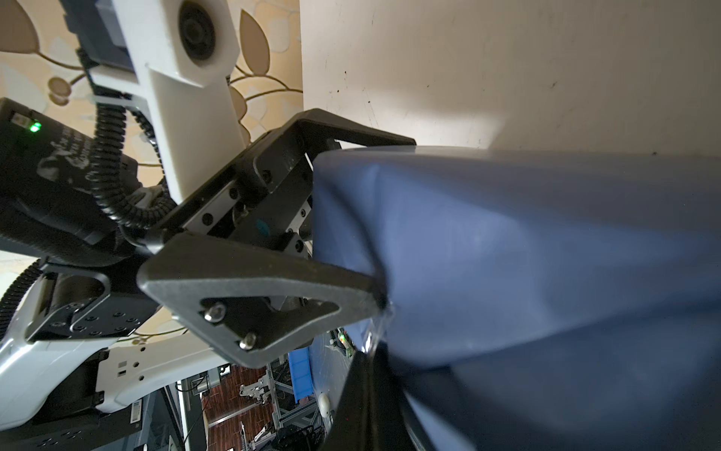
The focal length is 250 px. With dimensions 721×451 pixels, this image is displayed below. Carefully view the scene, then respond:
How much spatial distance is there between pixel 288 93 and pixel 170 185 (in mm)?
573

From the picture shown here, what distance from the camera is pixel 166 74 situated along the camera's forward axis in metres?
0.094

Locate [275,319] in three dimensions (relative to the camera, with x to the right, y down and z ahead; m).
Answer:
(-0.044, 0.044, 0.117)

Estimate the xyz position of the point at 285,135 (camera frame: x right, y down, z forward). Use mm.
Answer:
(-52, -49, 157)

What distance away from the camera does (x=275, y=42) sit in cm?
56.7

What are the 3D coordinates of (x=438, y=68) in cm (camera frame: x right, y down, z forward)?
(5.9, -12.2, 21.8)

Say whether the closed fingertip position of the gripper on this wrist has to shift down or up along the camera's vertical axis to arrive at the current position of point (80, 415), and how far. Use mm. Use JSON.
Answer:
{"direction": "down", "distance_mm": 158}

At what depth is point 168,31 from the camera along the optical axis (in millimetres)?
85

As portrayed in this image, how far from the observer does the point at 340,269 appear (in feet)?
0.290

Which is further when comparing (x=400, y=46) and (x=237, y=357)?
(x=400, y=46)

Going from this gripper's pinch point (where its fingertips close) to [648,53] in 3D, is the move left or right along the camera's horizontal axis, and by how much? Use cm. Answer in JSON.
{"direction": "right", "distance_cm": 12.5}

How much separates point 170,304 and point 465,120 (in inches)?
8.32

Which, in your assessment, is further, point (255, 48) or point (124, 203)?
point (255, 48)

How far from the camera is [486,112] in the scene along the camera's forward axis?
0.185 meters

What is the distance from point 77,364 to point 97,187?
0.224 meters

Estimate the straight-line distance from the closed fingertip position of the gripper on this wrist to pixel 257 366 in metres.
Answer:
0.060

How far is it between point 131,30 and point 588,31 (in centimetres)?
20.0

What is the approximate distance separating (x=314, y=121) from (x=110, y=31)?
9.3 centimetres

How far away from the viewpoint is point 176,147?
0.372 feet

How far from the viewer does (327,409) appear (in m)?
0.703

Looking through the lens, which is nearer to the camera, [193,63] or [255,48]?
[193,63]

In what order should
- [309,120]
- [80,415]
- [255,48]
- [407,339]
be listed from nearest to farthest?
[407,339], [309,120], [80,415], [255,48]

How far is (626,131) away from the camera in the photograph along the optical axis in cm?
12.1

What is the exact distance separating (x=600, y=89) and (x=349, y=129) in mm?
133

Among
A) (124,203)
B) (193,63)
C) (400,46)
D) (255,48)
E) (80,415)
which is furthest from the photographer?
(255,48)

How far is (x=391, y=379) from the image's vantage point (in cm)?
8.3

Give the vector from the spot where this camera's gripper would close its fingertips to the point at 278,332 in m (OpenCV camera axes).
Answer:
(-0.040, -0.003, 0.018)
